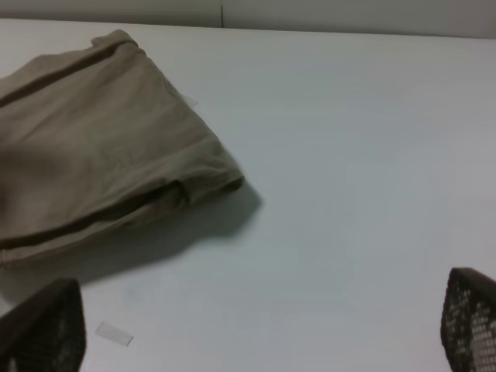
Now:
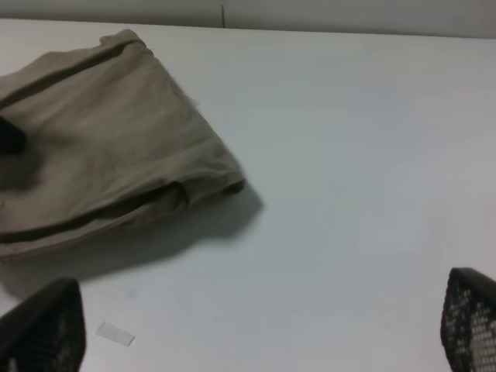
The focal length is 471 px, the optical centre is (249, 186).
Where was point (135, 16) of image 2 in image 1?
[124, 17]
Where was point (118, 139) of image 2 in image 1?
[115, 139]
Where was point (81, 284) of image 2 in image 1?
[82, 286]
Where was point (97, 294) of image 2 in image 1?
[97, 296]
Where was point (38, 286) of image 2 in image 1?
[40, 290]
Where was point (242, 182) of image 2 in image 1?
[241, 179]
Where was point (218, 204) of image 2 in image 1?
[217, 203]
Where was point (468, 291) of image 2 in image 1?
on the gripper
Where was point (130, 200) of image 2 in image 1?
[131, 200]
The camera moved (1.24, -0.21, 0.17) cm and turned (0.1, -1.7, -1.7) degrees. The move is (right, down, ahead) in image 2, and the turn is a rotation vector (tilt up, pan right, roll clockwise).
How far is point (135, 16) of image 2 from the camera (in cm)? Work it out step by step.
Same point in image 1: (124, 17)
Lens distortion: small
Without the rotation = (124, 17) rotated by (-0.1, 1.7, 1.7) degrees = (144, 16)
Disparity in x = 144 - 135 = 9 px, too small to triangulate
Depth ≈ 68.1 cm
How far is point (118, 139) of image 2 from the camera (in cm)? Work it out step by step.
Same point in image 1: (115, 139)
Lens distortion: small
Without the rotation = (115, 139) rotated by (-0.1, 1.7, 1.7) degrees = (131, 136)
Disparity in x = 131 - 118 = 13 px
Pixels from centre = 131 - 249 = -118 px
Depth = (focal length * move right - pixels from centre * move ahead) / disparity = (471 * 1.24 - (-118) * 0.17) / 13 = (584.04 - (-20.06)) / 13 = 604.1 / 13 = 46.5 cm
